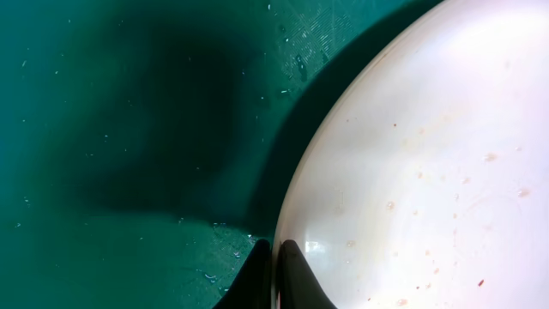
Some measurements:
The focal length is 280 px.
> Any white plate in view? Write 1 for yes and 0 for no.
1
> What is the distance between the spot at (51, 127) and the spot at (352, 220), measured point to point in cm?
Roughly 10.5 cm in a straight line.
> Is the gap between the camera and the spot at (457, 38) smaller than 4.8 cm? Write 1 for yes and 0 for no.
0
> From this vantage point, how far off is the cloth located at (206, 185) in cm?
I can't spot any cloth.
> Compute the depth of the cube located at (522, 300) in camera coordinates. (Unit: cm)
I can't tell, because I don't see any cube.
